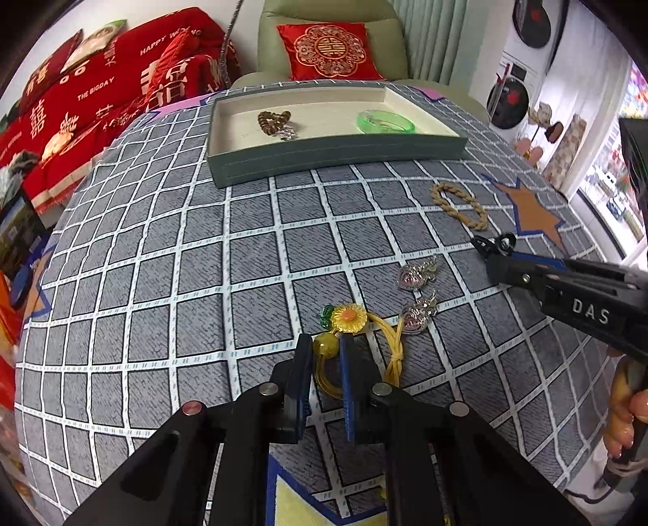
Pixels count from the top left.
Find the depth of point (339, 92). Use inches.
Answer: Approximately 12.5 inches.
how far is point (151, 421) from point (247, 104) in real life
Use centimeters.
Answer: Somewhere around 38.8 centimeters.
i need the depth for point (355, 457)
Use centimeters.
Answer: Somewhere near 9.8 centimeters.
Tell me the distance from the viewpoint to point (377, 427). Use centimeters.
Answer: It's 6.4 centimeters away.
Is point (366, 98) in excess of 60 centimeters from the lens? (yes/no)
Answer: no
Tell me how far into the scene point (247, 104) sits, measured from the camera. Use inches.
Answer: Maybe 11.4 inches.
